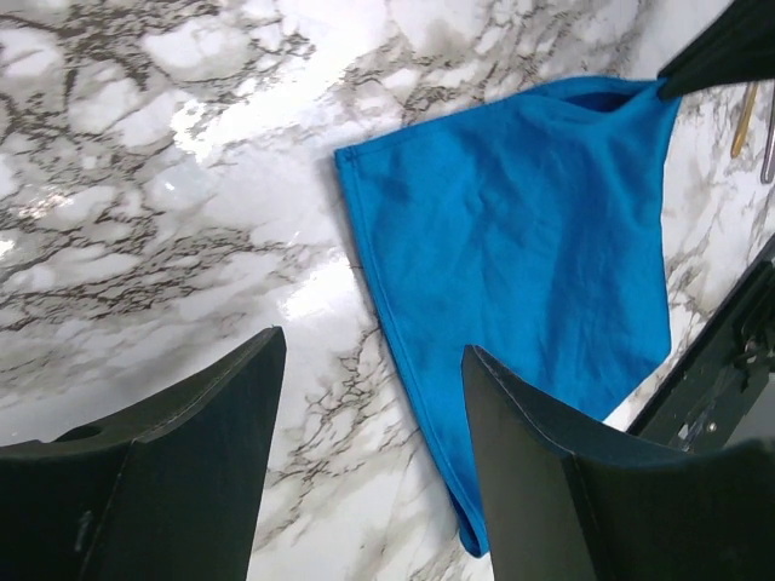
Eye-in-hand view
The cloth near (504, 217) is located 17cm from the end effector's fingertips.
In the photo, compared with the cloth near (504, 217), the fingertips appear lower.
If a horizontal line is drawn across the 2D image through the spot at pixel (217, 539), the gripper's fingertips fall above it.
